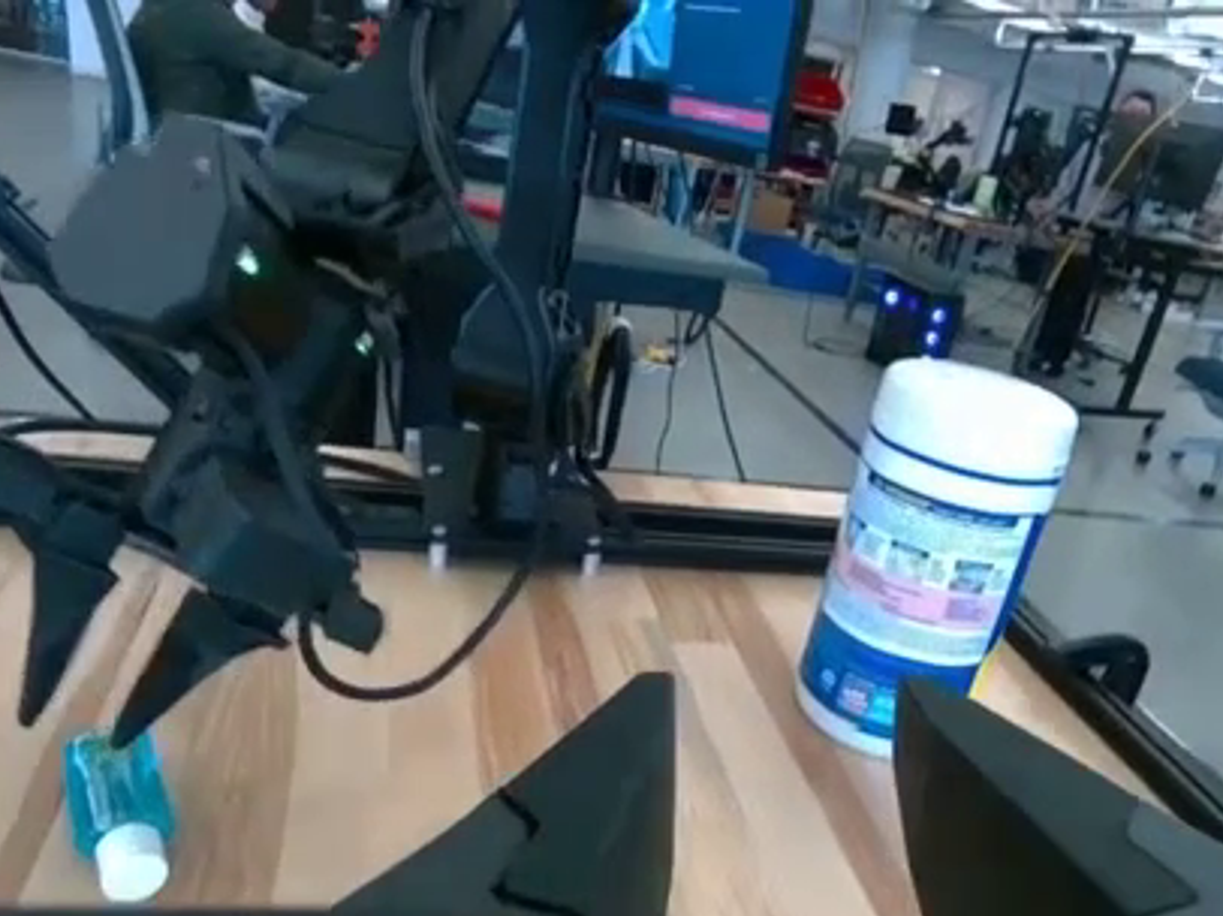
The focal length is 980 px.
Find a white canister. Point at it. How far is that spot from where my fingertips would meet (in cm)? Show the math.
Where the fingertips would meet: pixel (787, 714), depth ≈ 10.9 cm
White canister: pixel (971, 432), depth ≈ 49.5 cm
Forward = object depth − fingertip depth = 49.5 − 10.9 = 38.6 cm
Right of the fingertips ≈ 13.1 cm
Down from the fingertips ≈ -7.6 cm
Straight-line distance = √(forward² + right² + down²) = √(38.6² + 13.1² + (-7.6)²) = 41.5 cm
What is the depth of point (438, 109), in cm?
41.5
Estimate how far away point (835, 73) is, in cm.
536.1
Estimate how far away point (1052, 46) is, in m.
5.199
